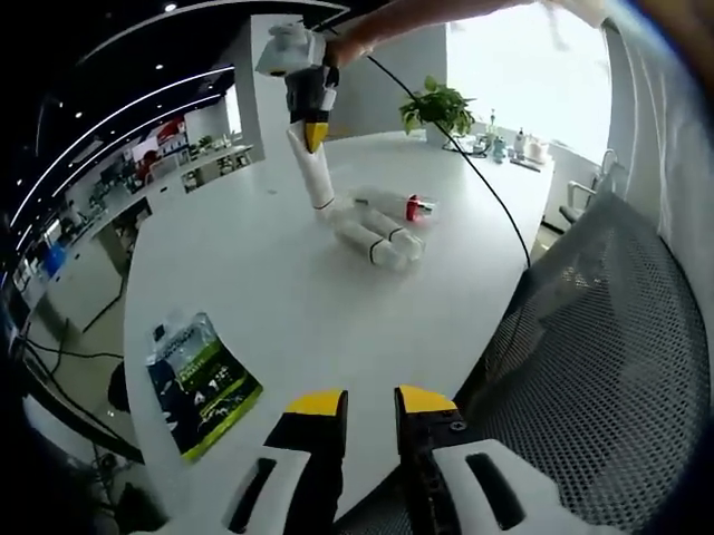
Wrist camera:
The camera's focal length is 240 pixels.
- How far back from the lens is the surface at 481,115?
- 1.719 meters from the camera.
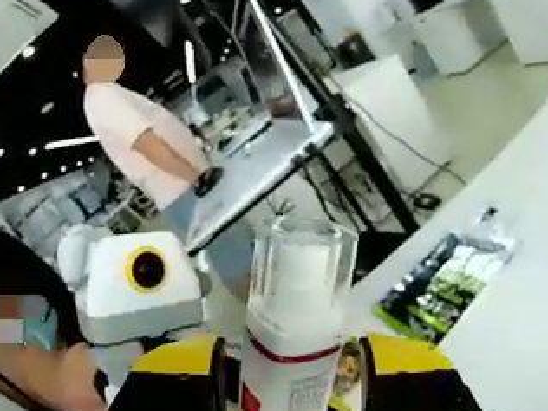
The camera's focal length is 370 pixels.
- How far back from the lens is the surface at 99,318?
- 0.183 meters from the camera.
